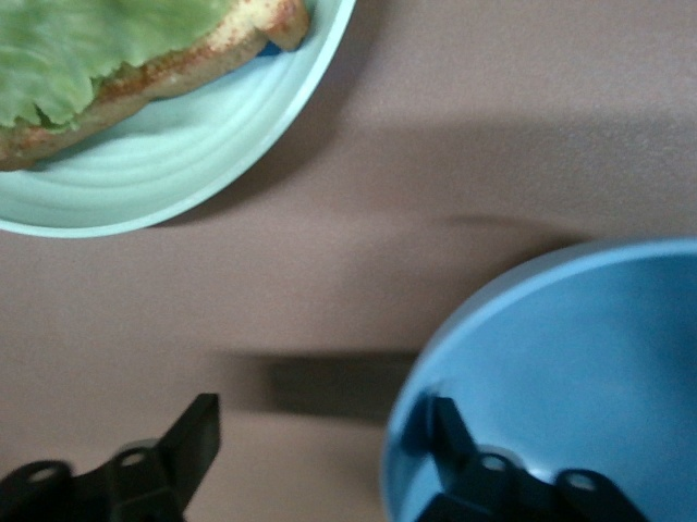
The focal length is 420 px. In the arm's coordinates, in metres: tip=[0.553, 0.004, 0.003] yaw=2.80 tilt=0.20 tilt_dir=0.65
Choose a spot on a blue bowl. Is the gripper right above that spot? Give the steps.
Blue bowl: at (564, 364)
Where the gripper would land: (329, 410)
Error right in the image: about 0.088 m
Error up in the image: about 0.028 m
Image right, in the arm's axes = (cos(yaw), sin(yaw)) = (cos(2.80), sin(2.80)) = (-0.942, 0.335)
Image up, in the arm's axes = (-sin(yaw), cos(yaw)) = (-0.335, -0.942)
Move = error right * image right + error up * image up = 0.088 * (-0.942, 0.335) + 0.028 * (-0.335, -0.942) = (-0.092, 0.003) m
Goal = tip + move = (0.553, 0.004) + (-0.092, 0.003) = (0.461, 0.007) m
Distance to move = sqrt((-0.092)^2 + 0.003^2) = 0.092 m
Lined up (within 0.02 m)? 0.092 >= 0.02, so no
